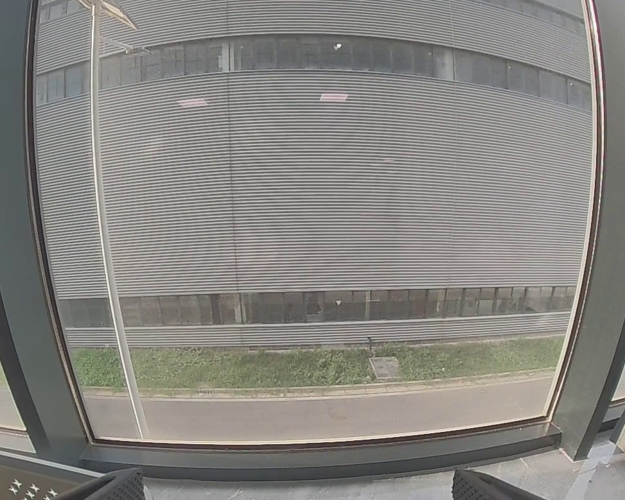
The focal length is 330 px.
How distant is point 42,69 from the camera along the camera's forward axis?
59.1 cm

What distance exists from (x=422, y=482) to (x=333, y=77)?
97.5cm

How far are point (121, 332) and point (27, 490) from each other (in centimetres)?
41.9

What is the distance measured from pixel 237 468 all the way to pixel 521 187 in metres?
0.988

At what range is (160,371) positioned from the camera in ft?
2.394

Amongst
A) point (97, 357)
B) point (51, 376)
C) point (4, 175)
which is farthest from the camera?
point (97, 357)

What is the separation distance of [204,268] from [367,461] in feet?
2.066

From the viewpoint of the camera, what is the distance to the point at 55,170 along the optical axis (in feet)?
2.080

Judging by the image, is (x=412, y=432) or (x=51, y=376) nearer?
(x=51, y=376)

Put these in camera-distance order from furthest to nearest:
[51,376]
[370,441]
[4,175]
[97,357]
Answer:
[370,441]
[97,357]
[51,376]
[4,175]

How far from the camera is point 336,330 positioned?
0.754 m

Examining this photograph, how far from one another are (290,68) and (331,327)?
565 millimetres

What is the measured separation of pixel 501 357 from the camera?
2.664 feet

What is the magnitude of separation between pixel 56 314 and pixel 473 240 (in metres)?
1.023

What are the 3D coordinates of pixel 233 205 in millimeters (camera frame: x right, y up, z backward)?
(-163, 95, -689)

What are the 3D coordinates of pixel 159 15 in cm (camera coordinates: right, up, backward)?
(-31.0, 51.3, -60.5)

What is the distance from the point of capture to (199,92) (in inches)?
25.40

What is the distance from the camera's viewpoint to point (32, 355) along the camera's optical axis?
0.571 m

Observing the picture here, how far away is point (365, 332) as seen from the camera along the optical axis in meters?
0.761

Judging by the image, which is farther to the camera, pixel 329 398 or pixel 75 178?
pixel 329 398

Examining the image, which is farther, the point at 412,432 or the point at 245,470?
the point at 412,432

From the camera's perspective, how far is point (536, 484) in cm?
64.9

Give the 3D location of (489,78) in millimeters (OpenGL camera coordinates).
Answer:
(404, 404, -694)
